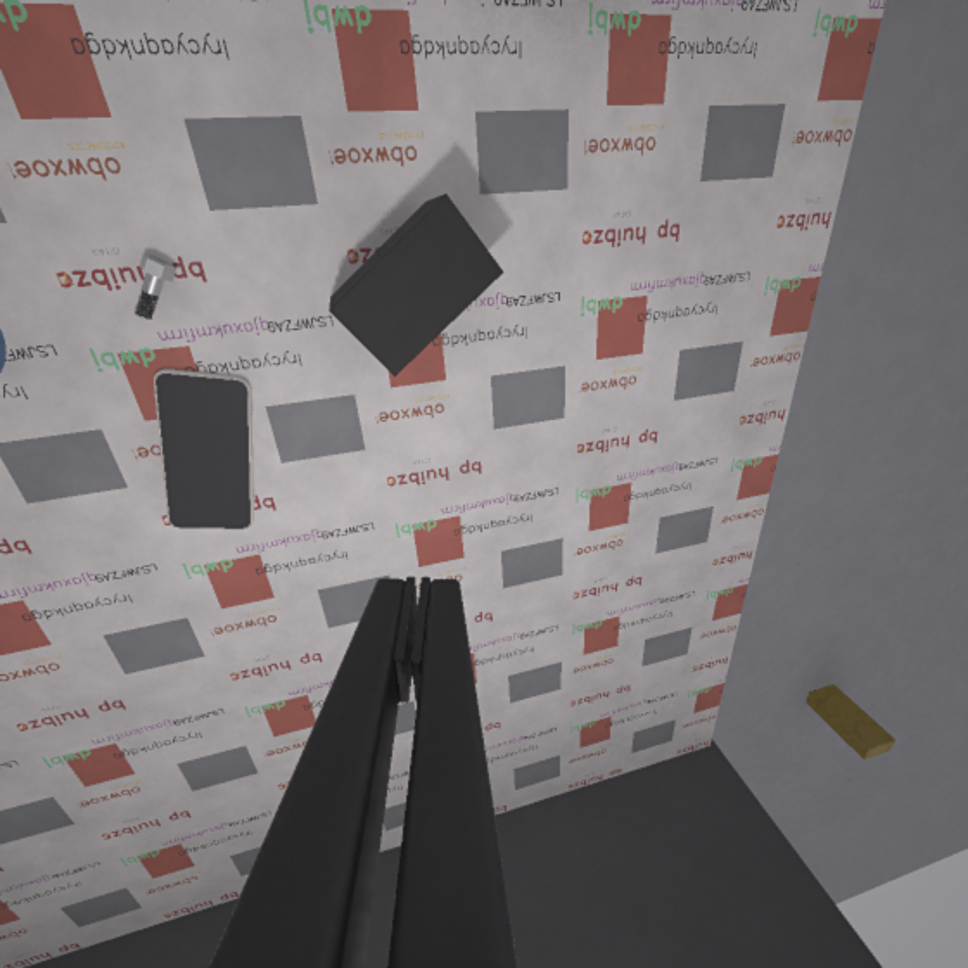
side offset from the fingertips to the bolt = 22.5 centimeters left
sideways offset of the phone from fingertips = 22.4 centimeters left
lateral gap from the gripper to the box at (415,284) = 3.1 centimeters left
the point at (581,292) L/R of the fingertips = right
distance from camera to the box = 33.2 centimeters
